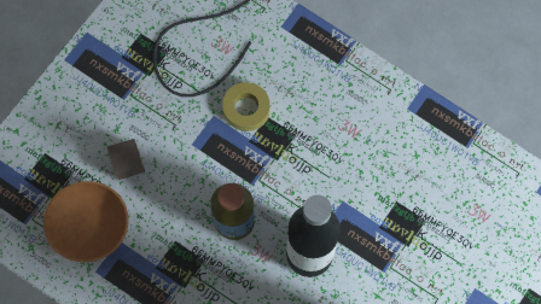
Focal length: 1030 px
I'm wondering how far the bowl @ (86, 221) is from the surface at (307, 252). Answer in a sentence.
The actual distance between the surface at (307, 252) and the bowl @ (86, 221) is close to 0.31 meters.
how far away is the surface at (114, 224) from the surface at (365, 123)
Answer in a sentence.
The distance separating the surface at (365, 123) and the surface at (114, 224) is roughly 0.35 meters.
What's the camera's distance to the bowl @ (86, 221)? Tell me briefly.
The scene depth at the bowl @ (86, 221) is 1.32 meters.
